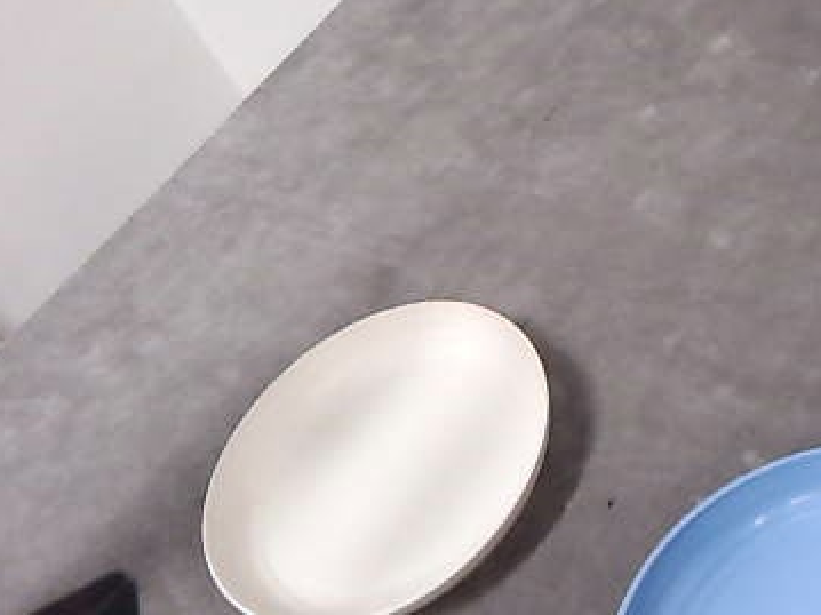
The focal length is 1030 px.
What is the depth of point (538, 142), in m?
0.673
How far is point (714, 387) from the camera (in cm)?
48.9
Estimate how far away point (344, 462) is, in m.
0.559
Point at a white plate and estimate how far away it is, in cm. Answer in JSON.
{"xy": [378, 467], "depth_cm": 54.7}
